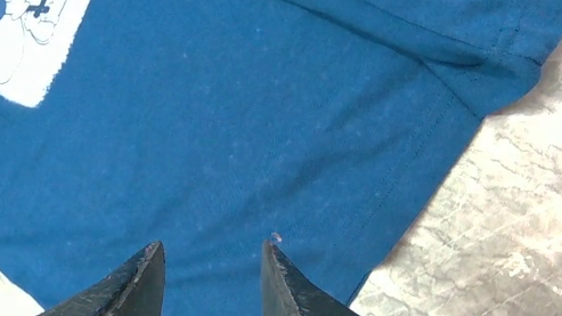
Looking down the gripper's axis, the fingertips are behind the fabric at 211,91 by 6 inches.
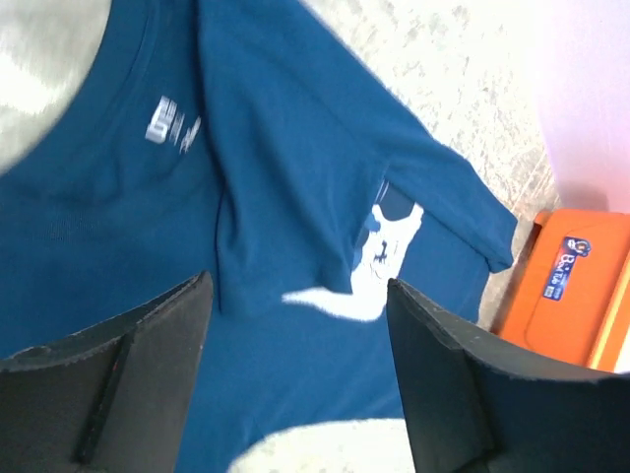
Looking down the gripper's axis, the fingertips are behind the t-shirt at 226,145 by 5 inches.
